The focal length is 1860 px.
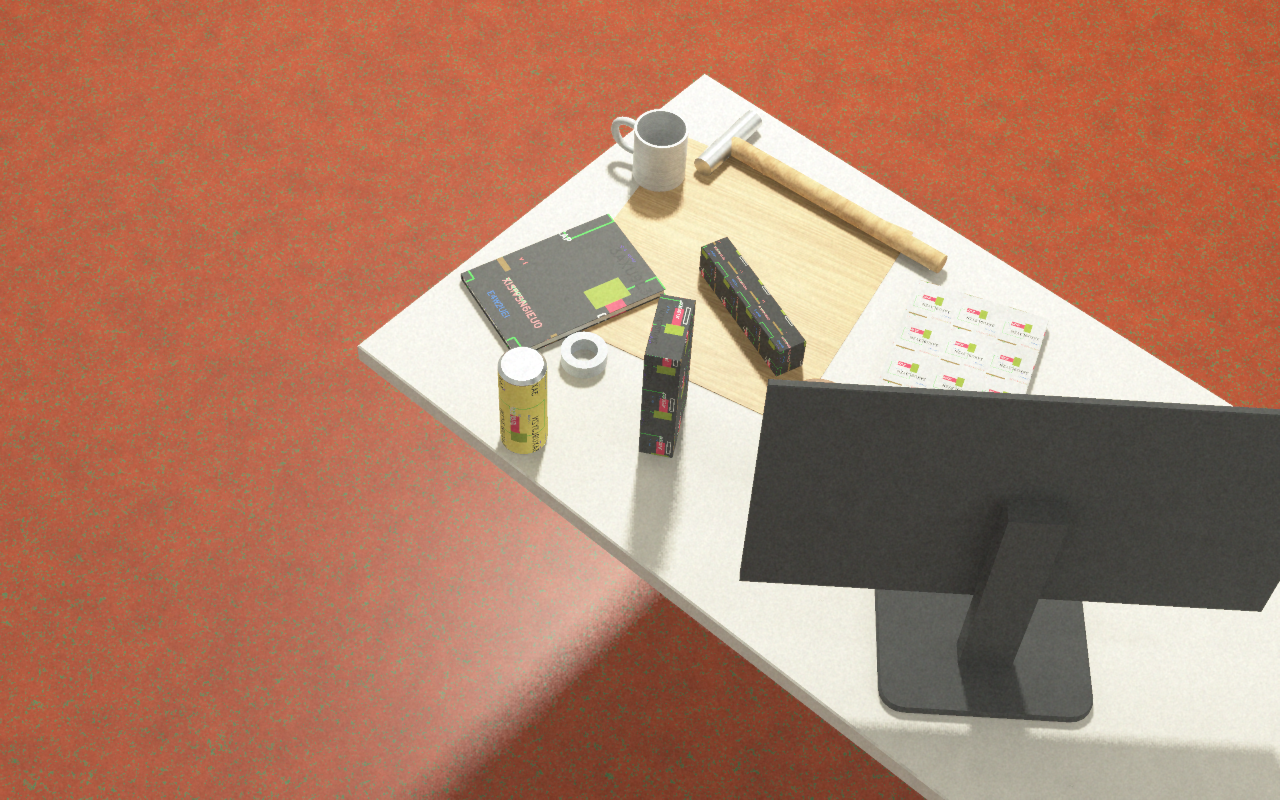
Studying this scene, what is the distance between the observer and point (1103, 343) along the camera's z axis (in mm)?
2195

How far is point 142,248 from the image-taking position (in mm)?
3160

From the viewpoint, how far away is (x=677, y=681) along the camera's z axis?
8.862 ft

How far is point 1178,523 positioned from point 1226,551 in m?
0.071

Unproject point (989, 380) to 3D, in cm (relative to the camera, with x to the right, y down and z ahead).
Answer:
(40.1, -2.2, 213.6)

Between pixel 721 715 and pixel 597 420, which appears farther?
pixel 721 715

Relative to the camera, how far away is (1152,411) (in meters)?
1.603

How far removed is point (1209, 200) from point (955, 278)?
1258 millimetres

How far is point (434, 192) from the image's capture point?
3261 mm

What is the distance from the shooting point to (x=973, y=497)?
172.1 centimetres

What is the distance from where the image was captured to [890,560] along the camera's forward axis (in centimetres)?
181.4

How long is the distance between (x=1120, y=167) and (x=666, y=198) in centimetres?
135.0

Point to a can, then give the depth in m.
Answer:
(523,400), 1.985 m

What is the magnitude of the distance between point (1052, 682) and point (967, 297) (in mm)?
511

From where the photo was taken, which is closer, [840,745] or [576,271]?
[576,271]

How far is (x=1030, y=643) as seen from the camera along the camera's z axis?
193.7 centimetres

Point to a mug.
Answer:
(656, 148)

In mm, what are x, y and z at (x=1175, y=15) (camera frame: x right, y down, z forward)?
(1039, -746, 3608)

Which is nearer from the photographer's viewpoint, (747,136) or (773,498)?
(773,498)
